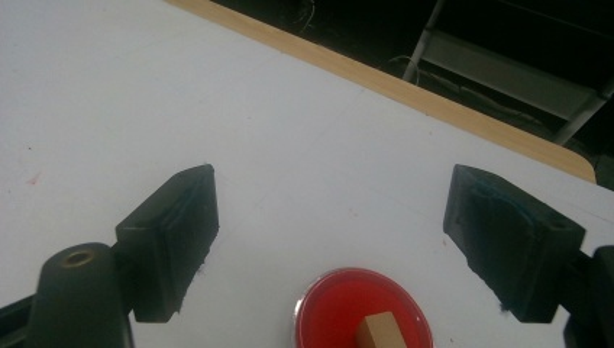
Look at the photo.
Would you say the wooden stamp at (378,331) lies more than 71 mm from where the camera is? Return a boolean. true
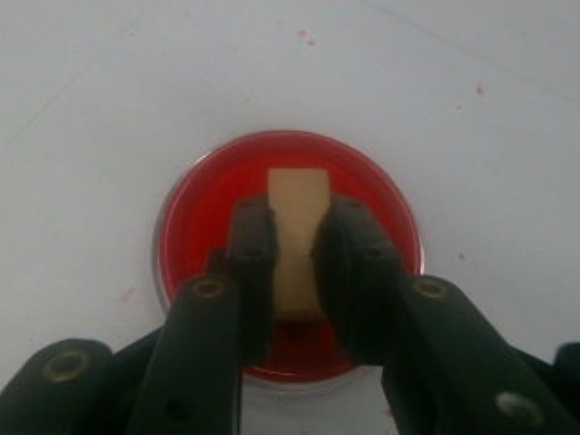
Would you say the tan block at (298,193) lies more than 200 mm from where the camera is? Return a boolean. false
